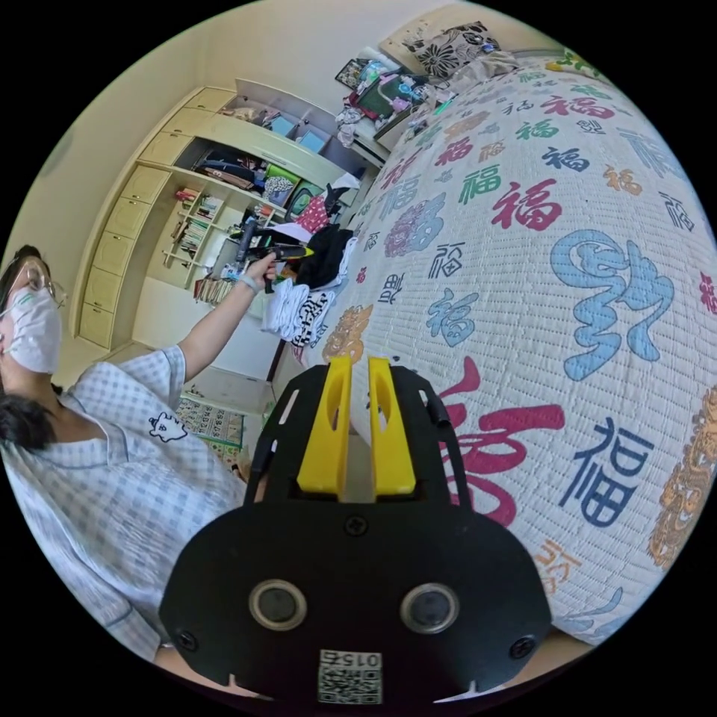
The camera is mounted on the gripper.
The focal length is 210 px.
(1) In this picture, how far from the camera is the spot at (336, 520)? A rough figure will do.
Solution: 5 cm
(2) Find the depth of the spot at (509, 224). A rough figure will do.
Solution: 20 cm
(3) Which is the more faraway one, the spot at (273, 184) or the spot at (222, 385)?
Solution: the spot at (222, 385)
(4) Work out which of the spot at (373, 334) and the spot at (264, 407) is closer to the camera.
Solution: the spot at (373, 334)
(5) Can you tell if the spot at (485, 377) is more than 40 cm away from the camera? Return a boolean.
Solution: false
